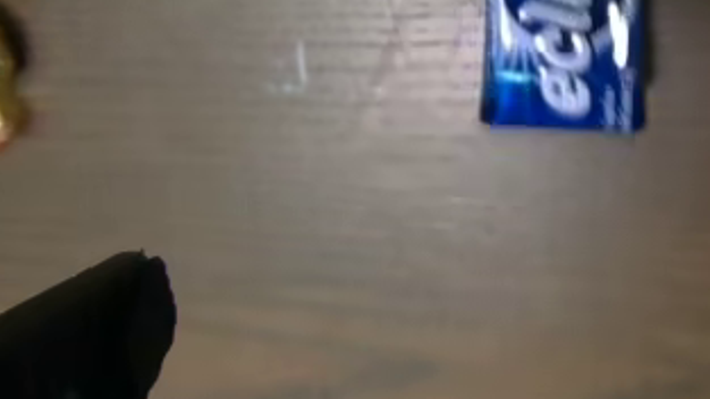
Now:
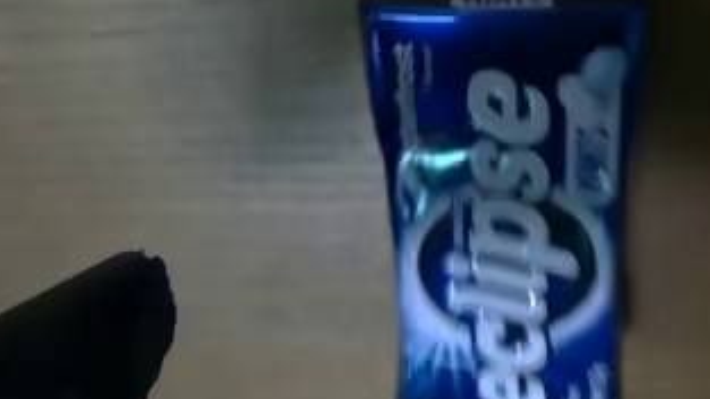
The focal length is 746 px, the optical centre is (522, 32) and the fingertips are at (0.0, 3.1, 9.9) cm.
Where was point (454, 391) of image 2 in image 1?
[524, 92]
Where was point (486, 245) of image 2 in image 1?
out of view
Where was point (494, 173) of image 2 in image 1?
out of view
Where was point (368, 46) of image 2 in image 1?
out of view
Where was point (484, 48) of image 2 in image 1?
out of view
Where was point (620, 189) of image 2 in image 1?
out of view
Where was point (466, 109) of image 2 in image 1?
out of view
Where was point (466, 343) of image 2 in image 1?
[533, 50]
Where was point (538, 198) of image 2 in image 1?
out of view
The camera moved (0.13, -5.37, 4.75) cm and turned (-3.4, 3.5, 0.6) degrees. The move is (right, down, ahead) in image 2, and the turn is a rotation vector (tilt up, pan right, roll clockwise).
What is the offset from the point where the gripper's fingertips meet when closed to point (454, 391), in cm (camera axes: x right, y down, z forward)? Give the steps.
Match in image 1: (524, 92)
Lens distortion: small
Corrected for the turn = (524, 92) rotated by (3.4, -3.5, -0.6) degrees = (479, 48)
Disparity in y = 48 - 391 = -343 px
Pixels from centre = 48 - 32 = 16 px
Depth = (focal length × move down - pixels from centre × move ahead) / disparity = (746 × (-5.37) - 16 × 4.75) / (-343) = (-4006.02 - 76) / (-343) = -4082.02 / (-343) = 11.9 cm
Right of the camera = (x - centre x) × depth / focal length = (454 - 522) × 11.9 / 746 = -1.1 cm
Down from the camera = (y - centre y) × depth / focal length = (391 - 32) × 11.9 / 746 = 5.7 cm
From the fingertips = (right, down, depth) - fingertips = (-1.1, 5.7, 11.9) - (0.0, 3.1, 9.9) = (-1.1, 2.6, 2.0) cm
Would the fingertips close on that exact spot? no
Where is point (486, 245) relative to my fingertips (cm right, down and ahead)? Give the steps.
Match in image 1: out of view, so can't triangulate
Depth ≈ 10.8 cm
Right of the camera = (x - centre x) × depth / focal length = (486 - 522) × 10.8 / 746 = -0.5 cm
Down from the camera = (y - centre y) × depth / focal length = (245 - 32) × 10.8 / 746 = 3.1 cm
From the fingertips = (right, down, depth) - fingertips = (-0.5, 3.1, 10.8) - (0.0, 3.1, 9.9) = (-0.5, 0.0, 0.9) cm
Would the fingertips close on that exact spot? maybe
